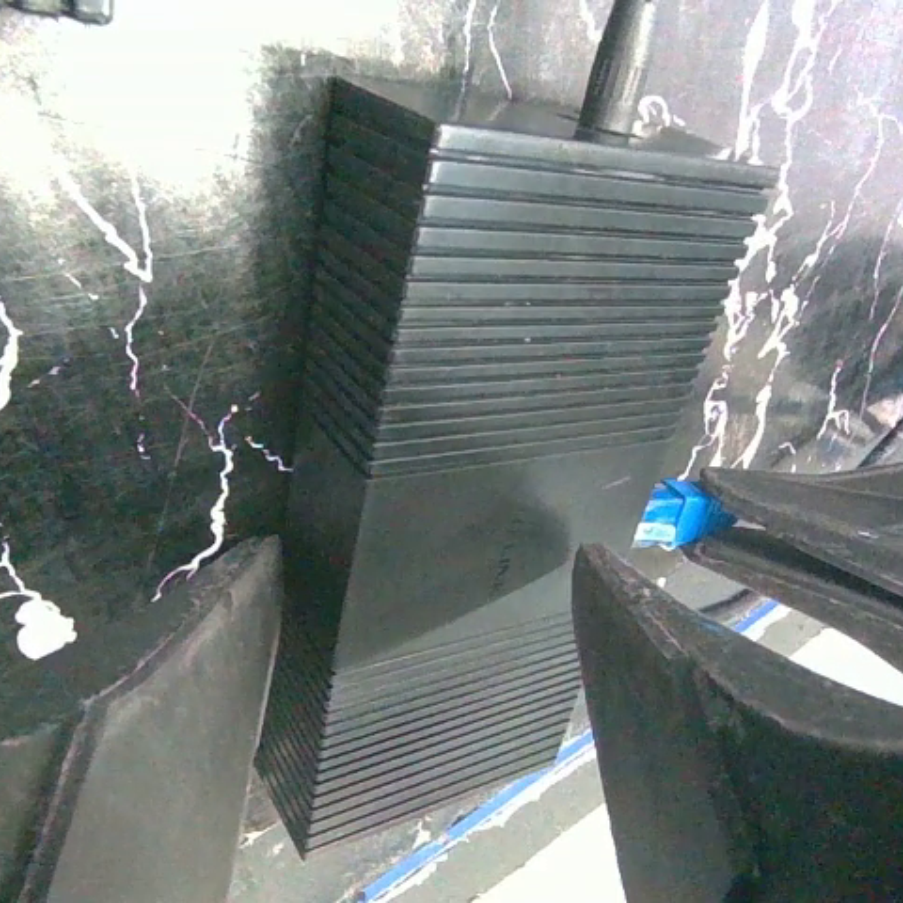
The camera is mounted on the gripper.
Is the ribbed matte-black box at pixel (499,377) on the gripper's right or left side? The answer is right.
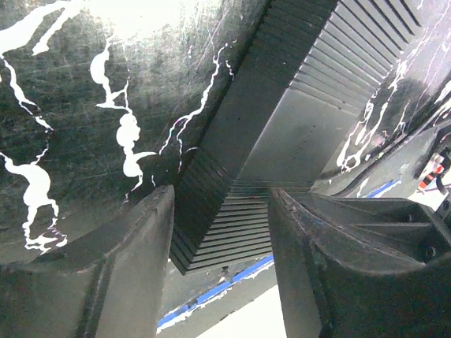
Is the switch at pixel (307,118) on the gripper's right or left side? The answer is right.
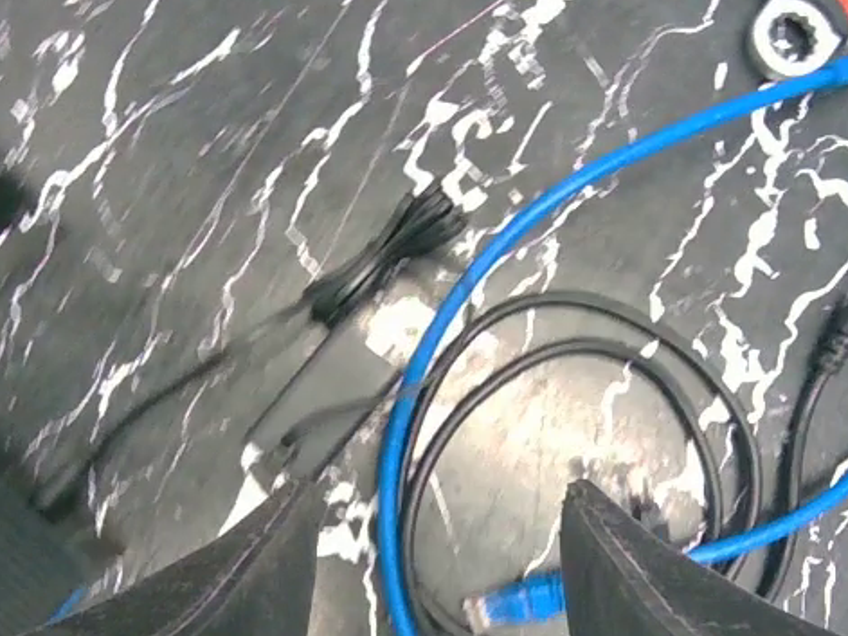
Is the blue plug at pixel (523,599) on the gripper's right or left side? The answer is right.
